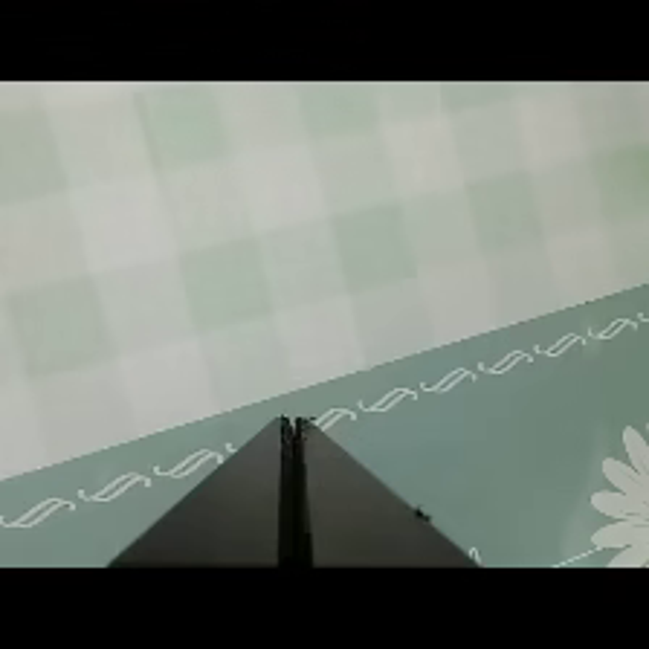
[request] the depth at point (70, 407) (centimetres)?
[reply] Maybe 31.2 centimetres.
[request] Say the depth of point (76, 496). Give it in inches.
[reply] It's about 12.3 inches away.
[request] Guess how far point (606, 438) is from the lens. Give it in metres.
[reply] 0.387 metres from the camera.
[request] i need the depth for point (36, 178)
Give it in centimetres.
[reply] It's about 30.9 centimetres away.
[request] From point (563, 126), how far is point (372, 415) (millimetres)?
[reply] Just about 192 millimetres.
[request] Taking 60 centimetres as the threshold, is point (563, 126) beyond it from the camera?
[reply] No
